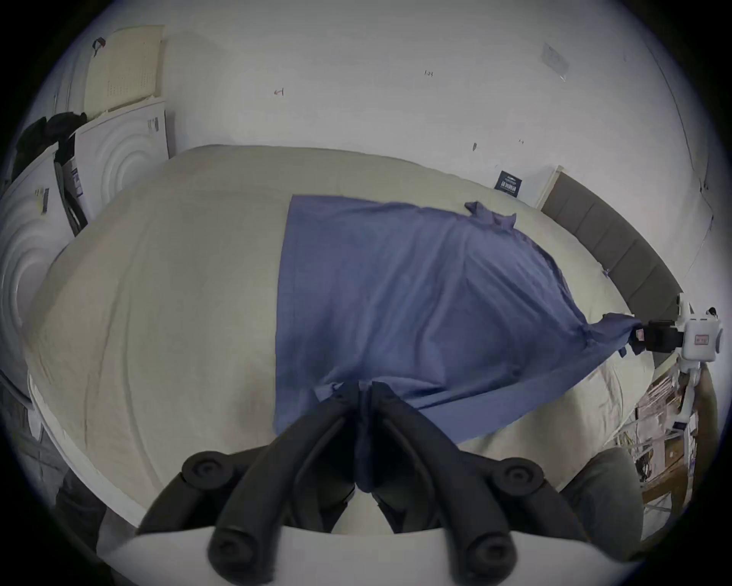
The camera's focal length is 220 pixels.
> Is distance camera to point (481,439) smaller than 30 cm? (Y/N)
Y
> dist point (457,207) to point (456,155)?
about 61.4 cm
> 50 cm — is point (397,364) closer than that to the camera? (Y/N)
Y
